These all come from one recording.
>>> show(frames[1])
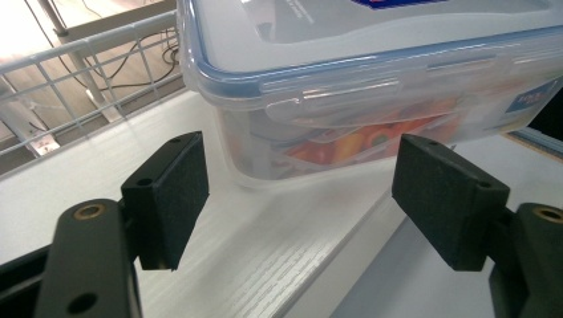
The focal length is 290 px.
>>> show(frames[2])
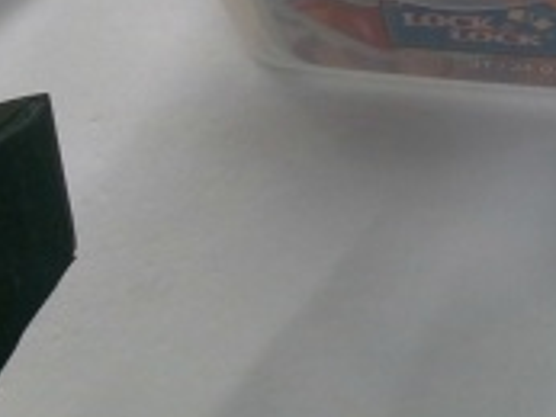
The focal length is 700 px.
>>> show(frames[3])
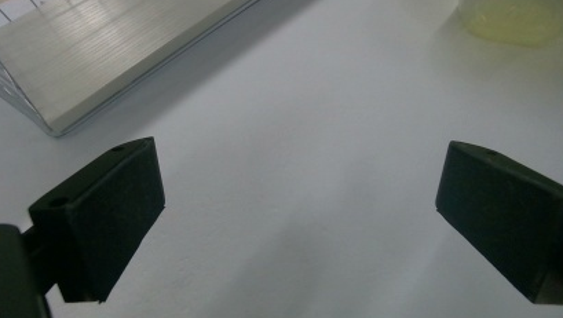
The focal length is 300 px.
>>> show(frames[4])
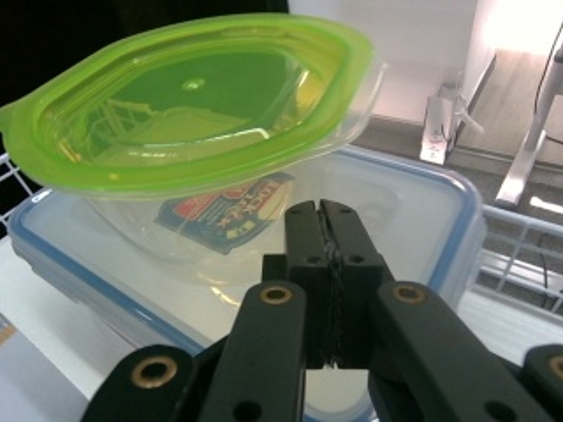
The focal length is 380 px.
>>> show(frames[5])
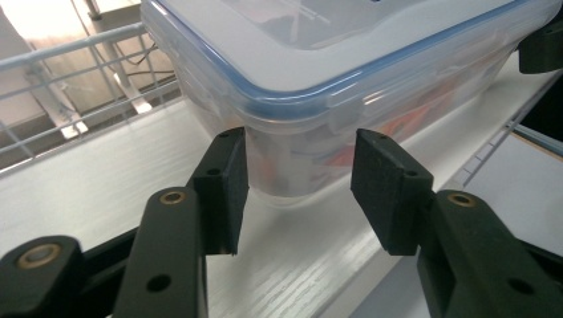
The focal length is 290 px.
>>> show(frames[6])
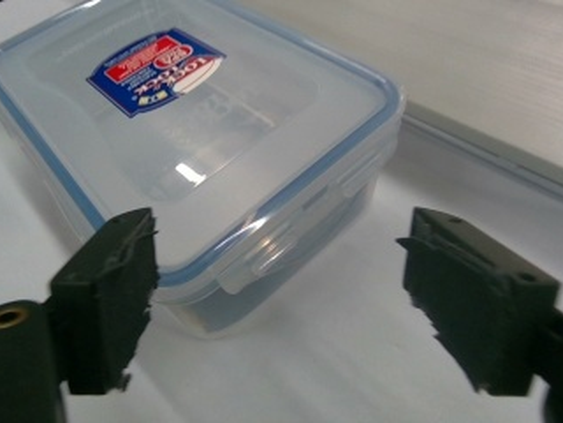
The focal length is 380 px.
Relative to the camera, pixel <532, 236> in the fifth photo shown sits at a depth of 34.3 centimeters.
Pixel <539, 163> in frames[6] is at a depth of 19.4 centimeters.
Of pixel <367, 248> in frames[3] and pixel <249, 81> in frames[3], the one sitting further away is pixel <249, 81> in frames[3].
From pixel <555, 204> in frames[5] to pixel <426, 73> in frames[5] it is 39.5 centimeters.
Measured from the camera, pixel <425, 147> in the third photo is 17.1 centimeters away.
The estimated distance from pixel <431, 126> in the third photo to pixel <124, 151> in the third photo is 16.4 centimeters.
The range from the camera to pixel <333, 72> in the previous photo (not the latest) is 10.4 centimeters.
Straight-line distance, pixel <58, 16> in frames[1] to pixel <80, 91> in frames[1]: 49.4 centimeters.
